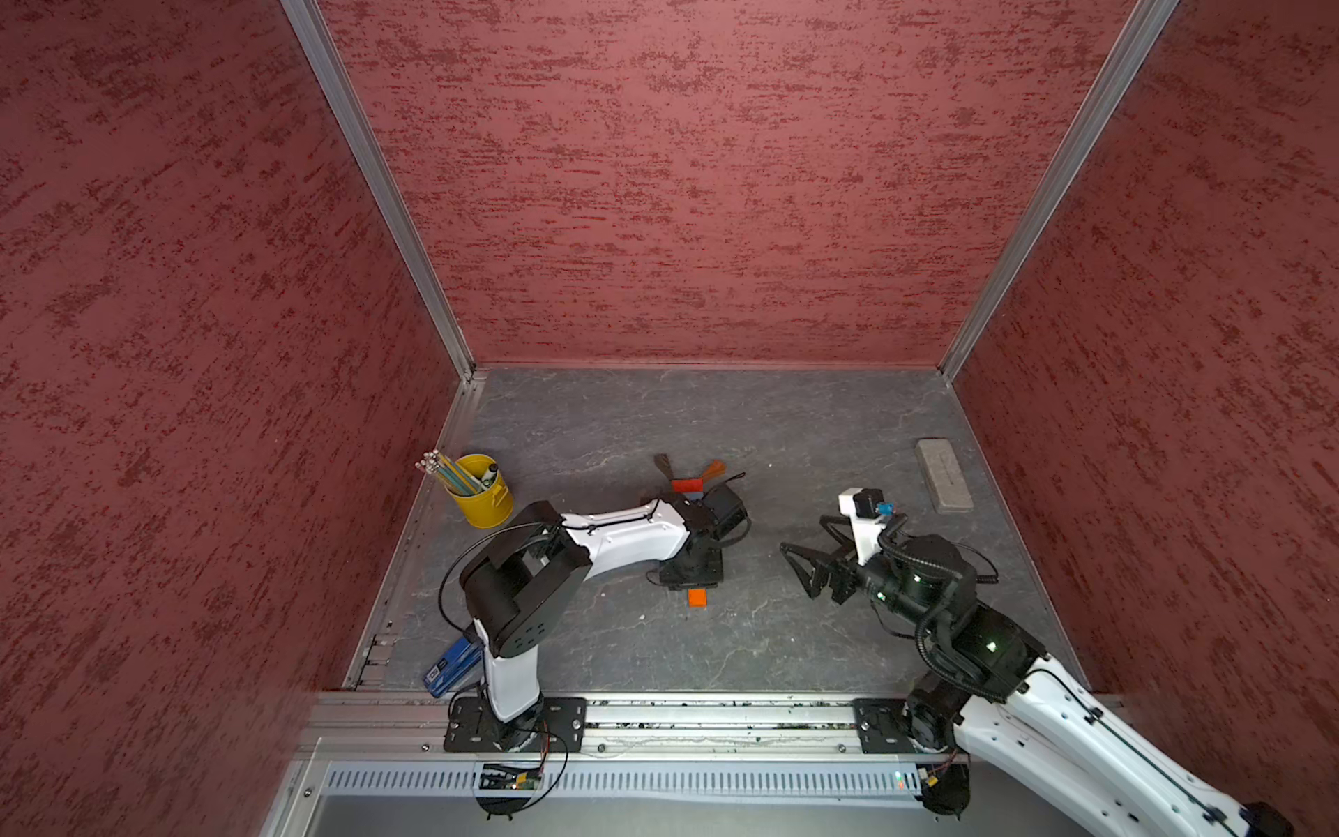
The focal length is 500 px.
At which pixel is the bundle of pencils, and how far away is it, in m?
(455, 475), 0.878 m
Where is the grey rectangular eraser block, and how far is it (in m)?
(936, 455), 1.037 m
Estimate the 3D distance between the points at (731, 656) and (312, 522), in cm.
68.0
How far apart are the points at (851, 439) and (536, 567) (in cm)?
69.8
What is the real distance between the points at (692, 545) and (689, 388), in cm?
59.1
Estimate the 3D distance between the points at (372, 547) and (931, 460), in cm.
108.1
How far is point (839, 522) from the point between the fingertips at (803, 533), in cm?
5.6
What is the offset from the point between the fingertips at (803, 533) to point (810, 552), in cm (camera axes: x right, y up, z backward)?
-0.8, -0.7, 7.7
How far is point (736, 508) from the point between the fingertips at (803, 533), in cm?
10.3
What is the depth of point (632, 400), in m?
1.174
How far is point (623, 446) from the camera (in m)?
1.091
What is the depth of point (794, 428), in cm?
112.8
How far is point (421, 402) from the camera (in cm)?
108.2
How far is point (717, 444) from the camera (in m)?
1.091
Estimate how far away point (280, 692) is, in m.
0.703
